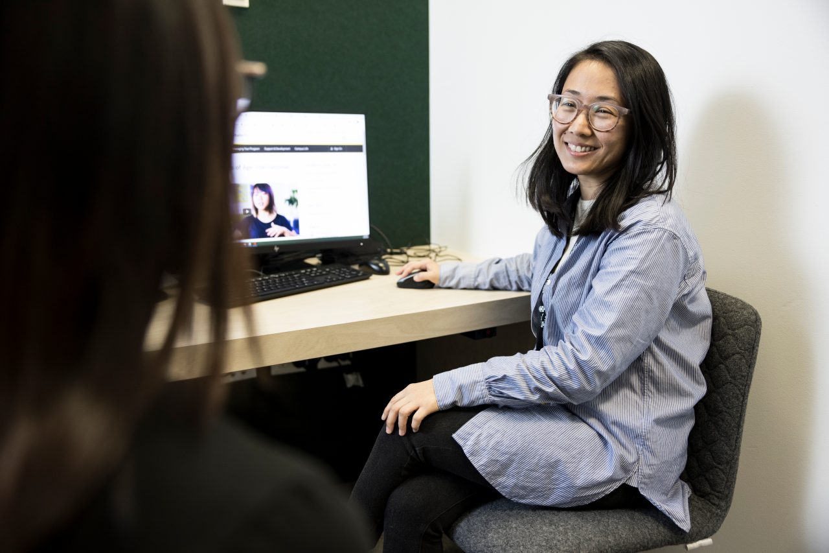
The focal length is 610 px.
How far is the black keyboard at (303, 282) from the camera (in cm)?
148.8
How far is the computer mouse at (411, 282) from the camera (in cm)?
151.4
